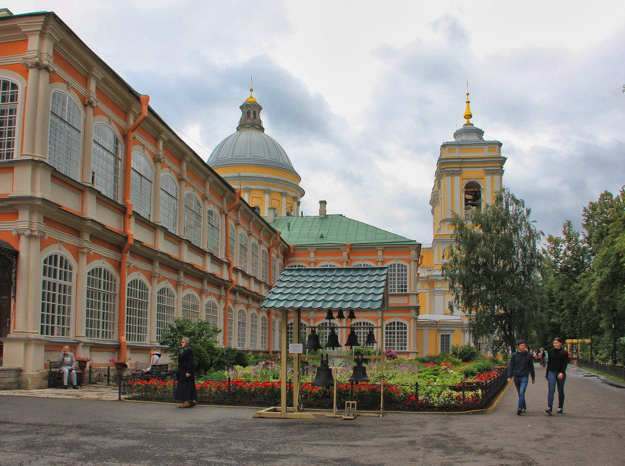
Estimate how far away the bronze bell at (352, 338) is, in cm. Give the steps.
Endpoints: (352, 326), (352, 346)
Real span ≈ 39.3 cm
Span in pixels = 346 - 326 = 20 px
Focal length ≈ 630 px
Depth = focal length * real span / span in pixels = 630 * 39.3 / 20 = 1238.0 cm
